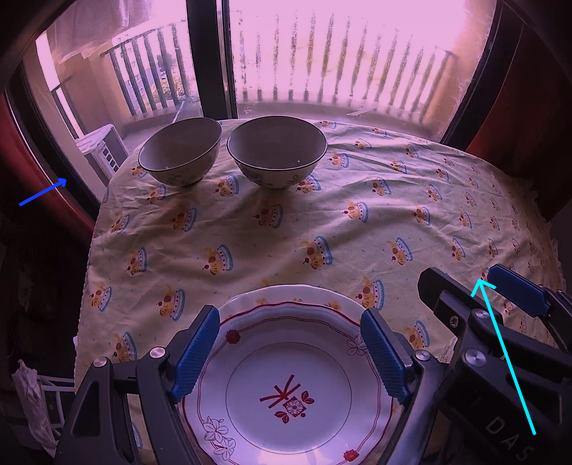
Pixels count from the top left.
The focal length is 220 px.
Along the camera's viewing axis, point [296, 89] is 0.50 m out.
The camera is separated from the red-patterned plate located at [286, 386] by 0.17 m.
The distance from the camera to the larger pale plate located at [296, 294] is 0.19 m.
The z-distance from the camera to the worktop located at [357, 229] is 0.27 m.
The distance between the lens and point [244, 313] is 0.17 m.
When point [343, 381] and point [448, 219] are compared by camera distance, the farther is point [448, 219].
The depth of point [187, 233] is 0.26 m.
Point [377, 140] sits 0.38 m from the camera.
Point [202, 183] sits 0.30 m from the camera.
